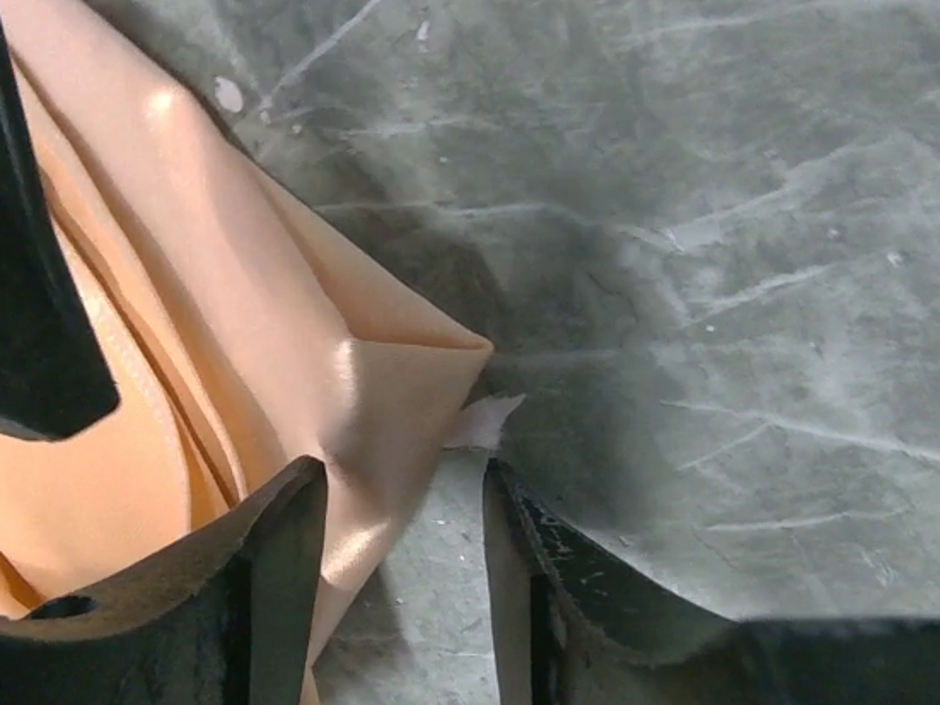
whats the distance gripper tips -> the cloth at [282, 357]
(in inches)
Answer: ~1.4 in.
